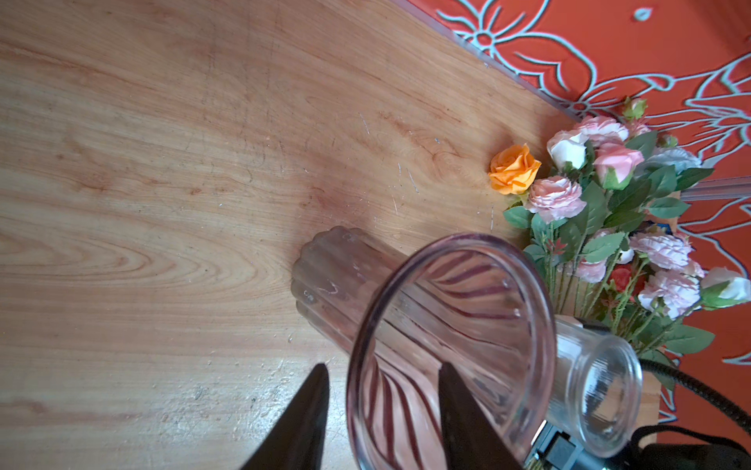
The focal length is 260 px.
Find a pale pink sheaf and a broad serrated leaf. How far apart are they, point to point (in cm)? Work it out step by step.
Pale pink sheaf: at (554, 201), depth ≈ 35.2 cm
Broad serrated leaf: at (600, 247), depth ≈ 37.4 cm
Gap in the image plane ≈ 10.1 cm
Depth gap = 37.4 - 35.2 = 2.2 cm
Total distance = √(gap in the image plane² + depth gap²) = √(10.1² + 2.2²) = 10.3 cm
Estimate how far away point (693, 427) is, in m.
0.585
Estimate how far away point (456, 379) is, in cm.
8.3
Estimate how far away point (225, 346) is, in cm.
25.3
